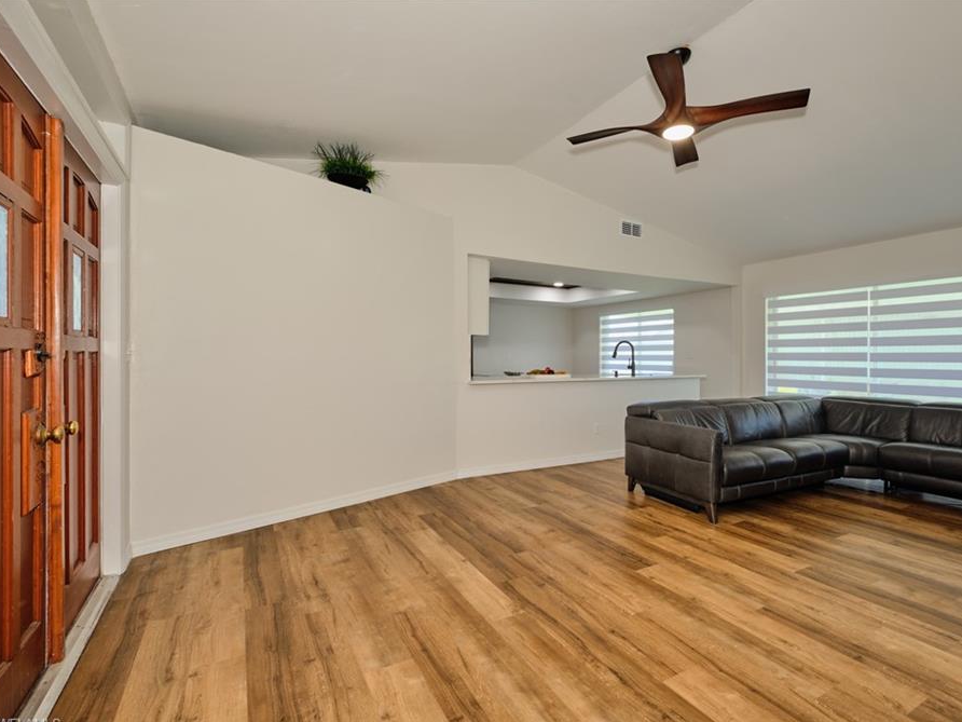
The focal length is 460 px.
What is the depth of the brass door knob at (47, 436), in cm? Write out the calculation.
Endpoints: (32, 436), (65, 435)
True size ≈ 11.8 cm
Size in pixels = √((65 - 32)² + (436 - 435)²) = 33 px
Distance from the camera = focal length · true size / size in pixels = 460 · 11.8 / 33 = 164.5 cm
